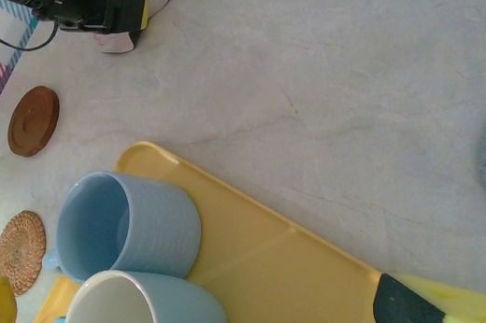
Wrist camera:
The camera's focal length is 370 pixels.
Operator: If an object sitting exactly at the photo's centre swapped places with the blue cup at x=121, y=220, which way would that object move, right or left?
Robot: left
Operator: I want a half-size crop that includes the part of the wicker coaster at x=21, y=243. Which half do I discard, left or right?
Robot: right
